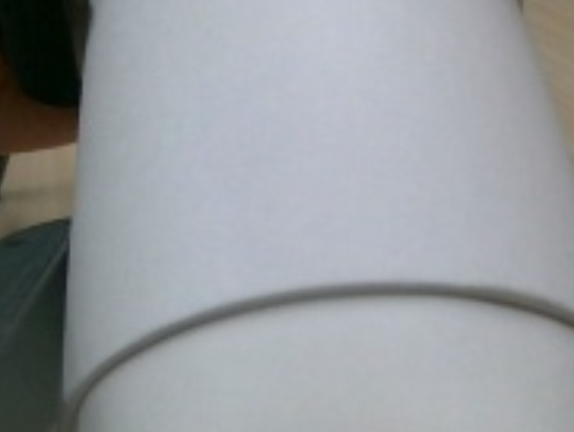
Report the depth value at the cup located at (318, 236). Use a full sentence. The distance between the camera and the cup located at (318, 236) comes out to 5.7 cm.
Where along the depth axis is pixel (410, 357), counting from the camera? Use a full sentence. The depth at pixel (410, 357) is 5.2 cm.
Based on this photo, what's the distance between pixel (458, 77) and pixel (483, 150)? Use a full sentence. The direct distance between pixel (458, 77) and pixel (483, 150) works out to 0.9 cm.
